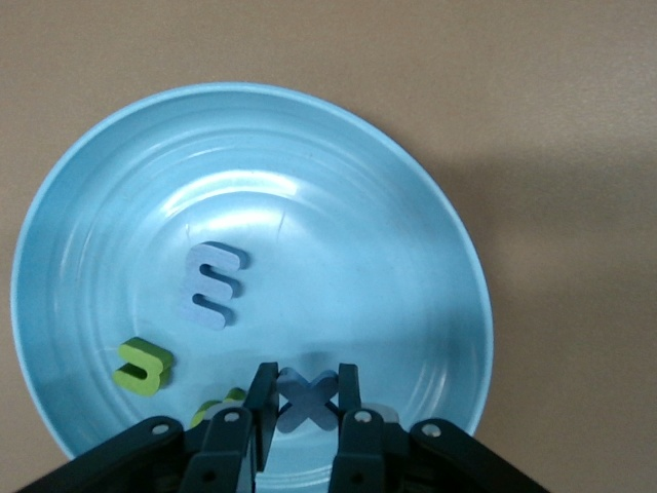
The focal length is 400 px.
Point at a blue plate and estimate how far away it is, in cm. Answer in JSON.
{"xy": [363, 276], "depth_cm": 16.9}
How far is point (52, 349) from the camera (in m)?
0.180
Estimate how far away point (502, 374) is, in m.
0.174
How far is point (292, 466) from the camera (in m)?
0.188
